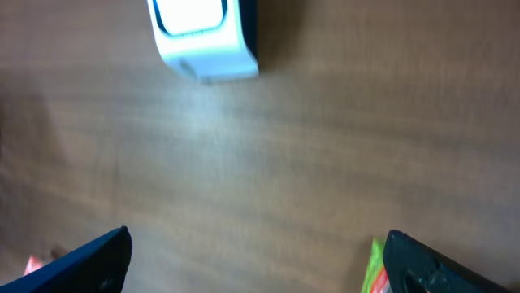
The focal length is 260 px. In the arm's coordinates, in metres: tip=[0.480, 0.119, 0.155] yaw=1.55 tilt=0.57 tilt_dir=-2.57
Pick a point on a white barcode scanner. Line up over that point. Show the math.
White barcode scanner: at (205, 28)
Where the gripper would land: (316, 188)
Gap right in the image ≈ -0.083 m
Gap up in the image ≈ 0.137 m
Image right, in the arm's axes = (cos(yaw), sin(yaw)) = (cos(1.55), sin(1.55)) = (0.021, 1.000)
Image up, in the arm's axes = (-sin(yaw), cos(yaw)) = (-1.000, 0.021)
Move = gap right * image right + gap up * image up = -0.083 * (0.021, 1.000) + 0.137 * (-1.000, 0.021) = (-0.139, -0.080) m
New position = tip + move = (0.480, 0.119) + (-0.139, -0.080) = (0.341, 0.039) m
Distance to move = sqrt((-0.139)^2 + (-0.080)^2) = 0.160 m
Already lined up (within 0.02 m)? 0.160 >= 0.02, so no
